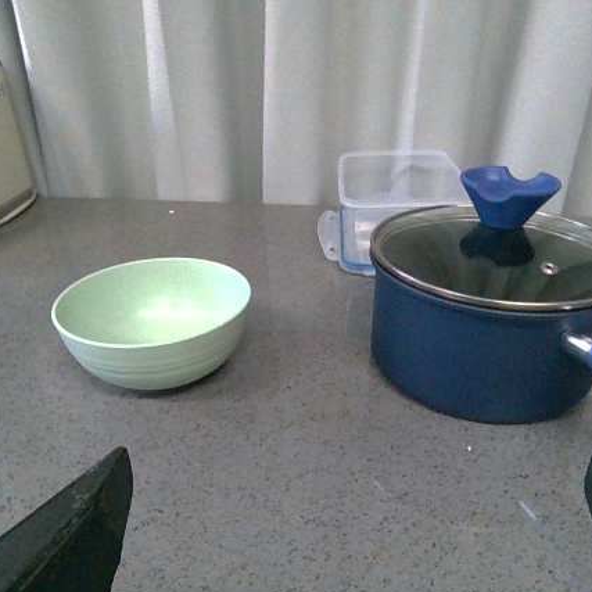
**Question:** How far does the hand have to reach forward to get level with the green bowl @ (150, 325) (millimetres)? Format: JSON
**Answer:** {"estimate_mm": 312}

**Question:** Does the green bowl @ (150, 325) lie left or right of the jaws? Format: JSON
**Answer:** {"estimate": "left"}

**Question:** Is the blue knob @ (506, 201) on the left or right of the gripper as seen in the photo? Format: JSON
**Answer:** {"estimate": "right"}

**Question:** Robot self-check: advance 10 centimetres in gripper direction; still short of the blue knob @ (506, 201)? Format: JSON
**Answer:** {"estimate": true}

